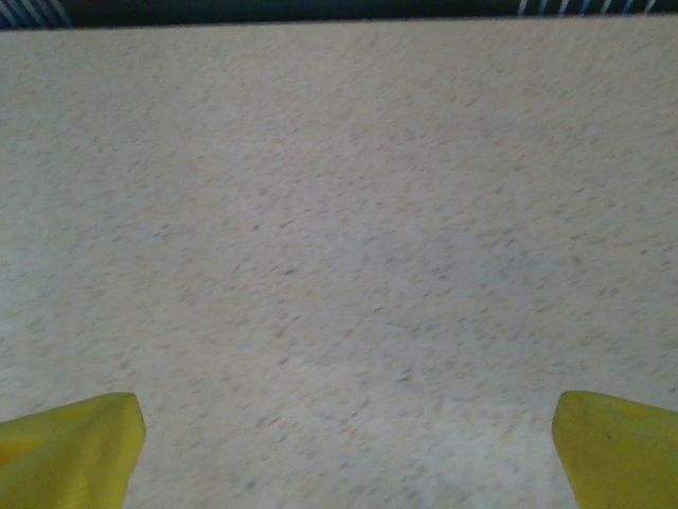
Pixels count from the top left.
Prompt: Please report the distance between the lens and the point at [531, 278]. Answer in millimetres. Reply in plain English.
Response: About 262 mm from the camera.

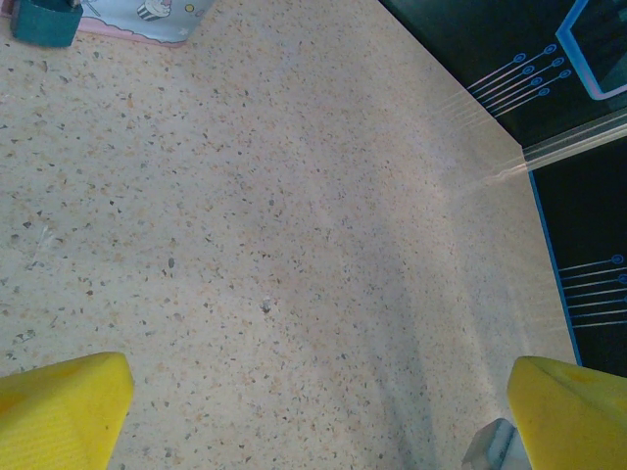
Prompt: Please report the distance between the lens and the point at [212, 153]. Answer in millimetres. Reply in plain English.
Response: About 240 mm from the camera.

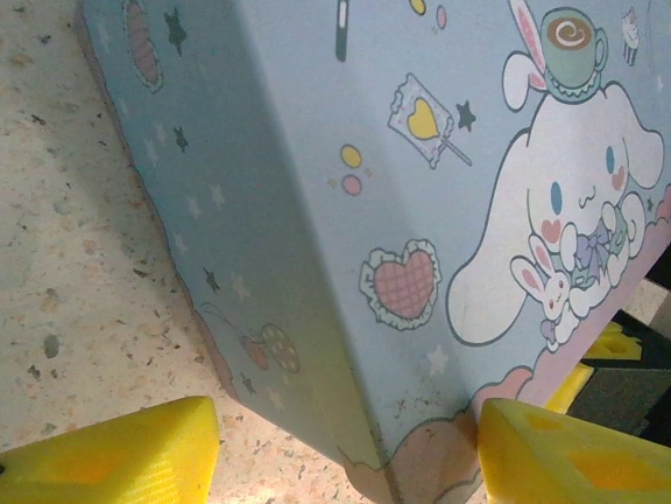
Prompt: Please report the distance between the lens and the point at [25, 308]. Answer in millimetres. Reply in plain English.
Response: About 106 mm from the camera.

